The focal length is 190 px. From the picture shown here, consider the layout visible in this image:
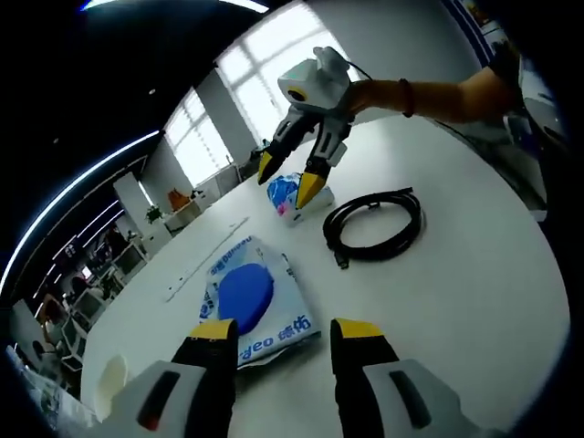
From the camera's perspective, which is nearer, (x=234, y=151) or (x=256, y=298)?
(x=256, y=298)

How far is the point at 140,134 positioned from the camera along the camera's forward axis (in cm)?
305.8

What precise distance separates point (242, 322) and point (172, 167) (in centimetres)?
489.5

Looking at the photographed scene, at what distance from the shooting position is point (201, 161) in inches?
134.09

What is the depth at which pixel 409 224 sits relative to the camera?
0.591 ft

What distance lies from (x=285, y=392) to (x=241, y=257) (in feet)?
0.663

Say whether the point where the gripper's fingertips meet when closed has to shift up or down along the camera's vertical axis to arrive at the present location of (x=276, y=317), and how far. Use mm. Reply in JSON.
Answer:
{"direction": "down", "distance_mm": 30}

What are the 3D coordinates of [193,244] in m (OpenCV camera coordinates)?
(-0.299, 0.046, 0.559)

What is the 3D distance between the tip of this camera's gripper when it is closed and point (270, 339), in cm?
4.6

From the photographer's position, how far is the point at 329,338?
0.450ft

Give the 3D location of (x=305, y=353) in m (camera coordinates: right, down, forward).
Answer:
(0.014, 0.102, 0.134)

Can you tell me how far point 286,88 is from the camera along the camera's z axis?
0.174 metres

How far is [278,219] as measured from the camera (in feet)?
1.303

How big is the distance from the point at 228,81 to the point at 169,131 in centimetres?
216.9

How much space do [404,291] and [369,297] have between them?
0.033m

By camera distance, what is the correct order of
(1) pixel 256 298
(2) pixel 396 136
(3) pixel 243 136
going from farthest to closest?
(3) pixel 243 136 → (2) pixel 396 136 → (1) pixel 256 298

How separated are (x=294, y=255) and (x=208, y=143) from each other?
11.663 ft

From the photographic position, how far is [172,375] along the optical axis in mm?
47

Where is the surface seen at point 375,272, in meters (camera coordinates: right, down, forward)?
(0.086, 0.042, 0.171)

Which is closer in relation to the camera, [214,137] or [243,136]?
[243,136]

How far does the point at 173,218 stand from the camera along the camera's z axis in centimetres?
289.5

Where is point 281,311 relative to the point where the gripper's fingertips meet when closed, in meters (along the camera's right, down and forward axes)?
(-0.003, 0.025, 0.041)

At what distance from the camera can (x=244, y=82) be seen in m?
2.087

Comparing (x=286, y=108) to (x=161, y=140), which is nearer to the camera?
(x=286, y=108)

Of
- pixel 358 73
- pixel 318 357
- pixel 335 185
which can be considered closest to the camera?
pixel 318 357

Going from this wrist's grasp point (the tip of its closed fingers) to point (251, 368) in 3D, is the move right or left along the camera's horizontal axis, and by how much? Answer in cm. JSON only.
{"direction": "left", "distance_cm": 3.1}

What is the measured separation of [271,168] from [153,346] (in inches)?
13.49
